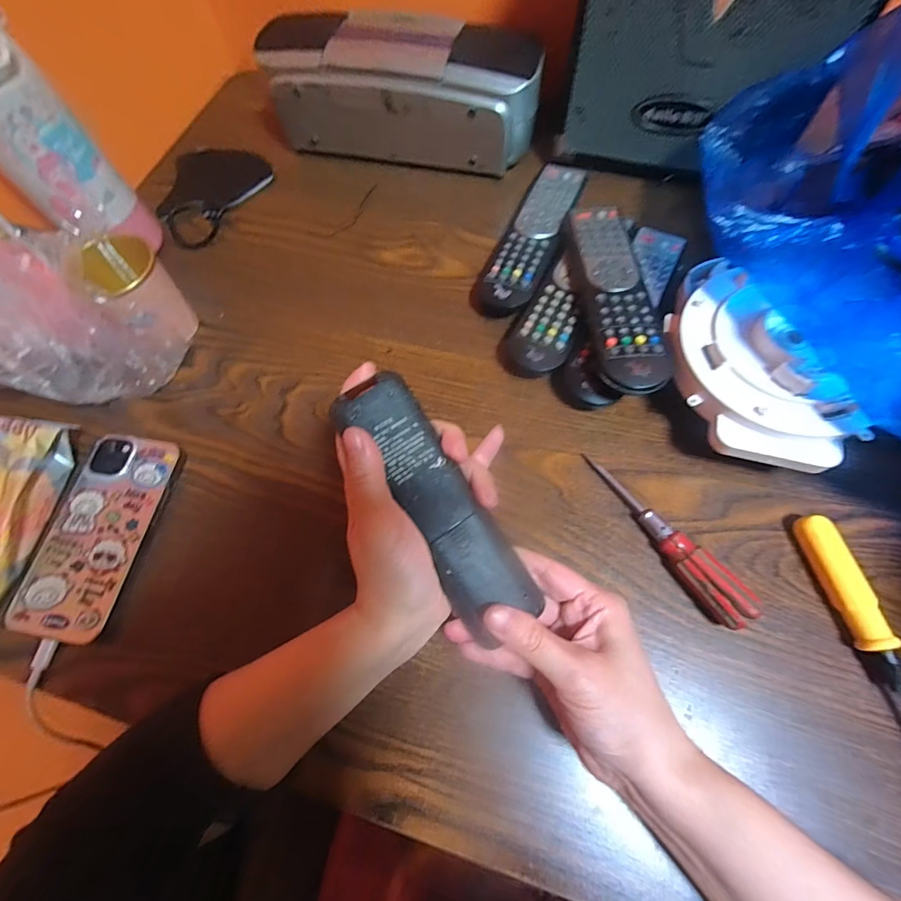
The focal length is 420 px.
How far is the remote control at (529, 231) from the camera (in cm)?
40.0
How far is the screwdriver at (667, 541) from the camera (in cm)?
28.4
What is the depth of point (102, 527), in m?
0.31
